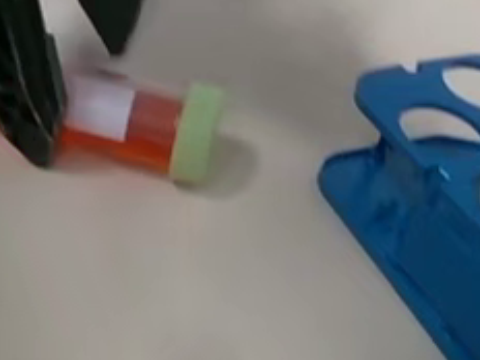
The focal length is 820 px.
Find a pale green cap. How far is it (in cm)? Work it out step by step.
Pixel: (197, 125)
Edge pixels: (185, 184), (207, 85)
Apparent size = √((207 − 185)² + (184 − 85)²) = 101 px
Physical size ≈ 3.4 cm
Distance = focal length × physical size ÷ apparent size = 820 × 3.4 ÷ 101 = 27.6 cm
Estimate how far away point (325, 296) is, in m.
0.25
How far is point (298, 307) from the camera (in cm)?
24.7
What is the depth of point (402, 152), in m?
0.25
